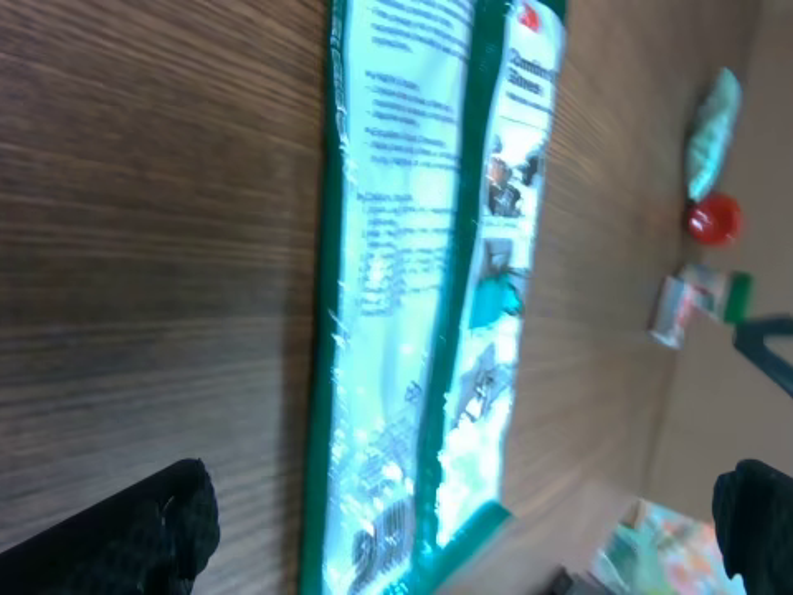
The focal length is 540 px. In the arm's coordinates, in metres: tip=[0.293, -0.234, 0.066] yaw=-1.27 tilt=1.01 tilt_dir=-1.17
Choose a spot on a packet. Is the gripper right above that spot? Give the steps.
Packet: at (441, 65)
Spot straight below the gripper: (196, 363)
Error right in the picture ≈ 0.090 m
Error up in the picture ≈ 0.073 m
Picture right, in the arm's axes = (cos(yaw), sin(yaw)) = (cos(-1.27), sin(-1.27)) = (0.296, -0.955)
Picture up, in the arm's axes = (-sin(yaw), cos(yaw)) = (0.955, 0.296)
Move = error right × picture right + error up × picture up = 0.090 × (0.296, -0.955) + 0.073 × (0.955, 0.296) = (0.096, -0.064) m
Goal = tip + move = (0.293, -0.234) + (0.096, -0.064) = (0.389, -0.298) m
Length of the move = √(0.096² + (-0.064)²) = 0.115 m
Lined up (within 0.02 m)? 0.115 ≥ 0.02, so no
